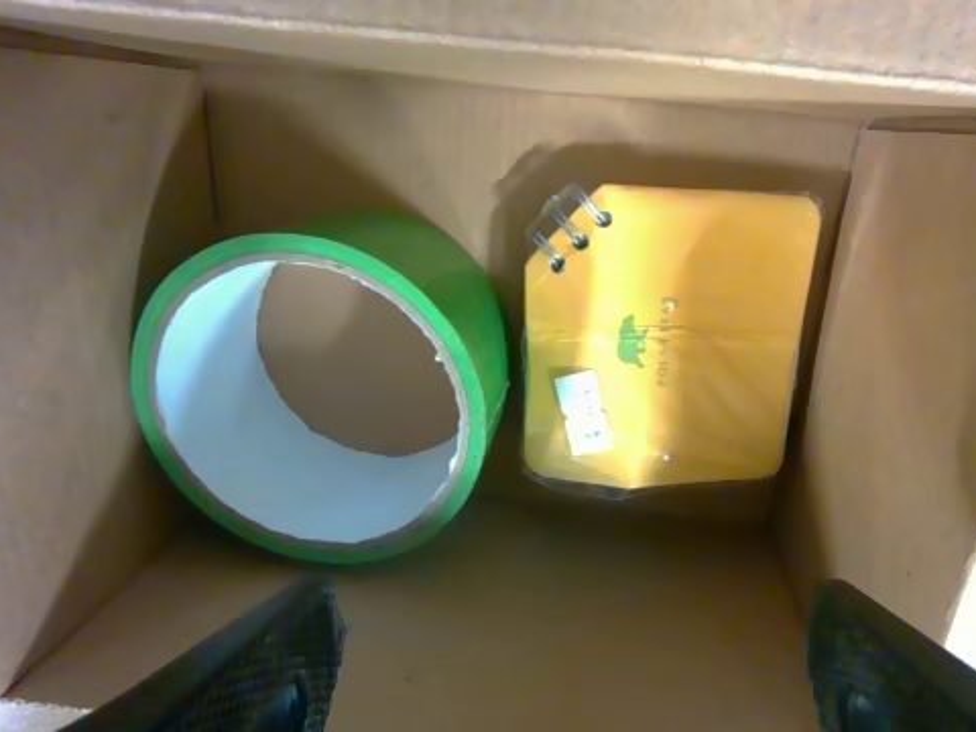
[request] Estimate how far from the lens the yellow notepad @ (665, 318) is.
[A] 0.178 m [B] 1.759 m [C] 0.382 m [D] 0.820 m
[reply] A
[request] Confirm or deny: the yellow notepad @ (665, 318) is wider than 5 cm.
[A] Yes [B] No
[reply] A
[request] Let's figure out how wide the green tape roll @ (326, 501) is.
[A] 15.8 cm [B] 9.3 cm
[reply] B
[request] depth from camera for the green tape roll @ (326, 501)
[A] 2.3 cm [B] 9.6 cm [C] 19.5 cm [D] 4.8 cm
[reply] C
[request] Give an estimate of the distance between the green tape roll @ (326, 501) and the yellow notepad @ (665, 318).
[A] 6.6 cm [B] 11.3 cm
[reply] B
